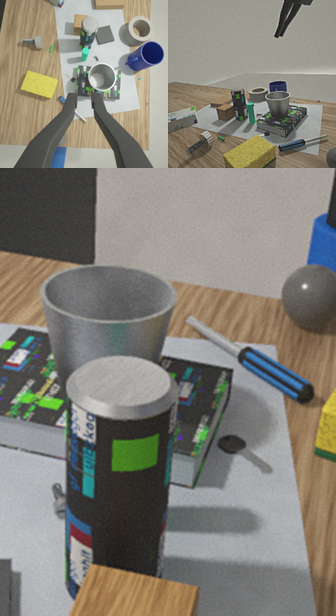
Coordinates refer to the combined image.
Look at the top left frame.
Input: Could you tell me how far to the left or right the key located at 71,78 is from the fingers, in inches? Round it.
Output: I'd say 2in to the left.
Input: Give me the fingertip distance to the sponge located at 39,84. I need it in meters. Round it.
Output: Something like 0.30m.
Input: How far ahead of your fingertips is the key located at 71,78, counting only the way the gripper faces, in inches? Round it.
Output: Around 11in forward.
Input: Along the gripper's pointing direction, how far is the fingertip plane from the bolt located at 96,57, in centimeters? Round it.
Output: 33cm from the fingertips.
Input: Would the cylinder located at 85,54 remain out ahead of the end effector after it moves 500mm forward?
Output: no
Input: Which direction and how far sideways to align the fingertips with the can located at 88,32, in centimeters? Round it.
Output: 1cm to the right, approximately.
